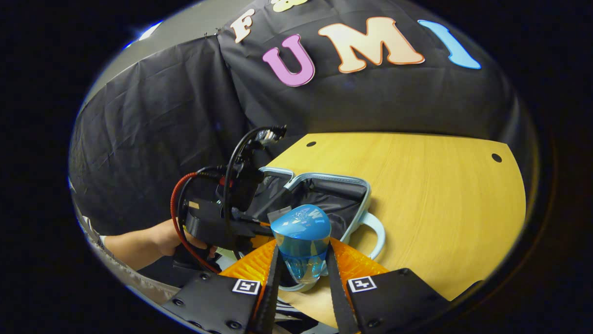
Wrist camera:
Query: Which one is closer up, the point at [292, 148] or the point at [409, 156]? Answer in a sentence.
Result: The point at [409, 156] is closer.
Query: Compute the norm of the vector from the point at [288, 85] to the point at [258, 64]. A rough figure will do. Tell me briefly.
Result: Roughly 266 mm.
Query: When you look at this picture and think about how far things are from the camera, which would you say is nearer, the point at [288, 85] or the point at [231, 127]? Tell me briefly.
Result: Looks like the point at [288, 85].
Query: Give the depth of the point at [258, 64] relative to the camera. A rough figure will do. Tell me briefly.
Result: 711 mm or so.
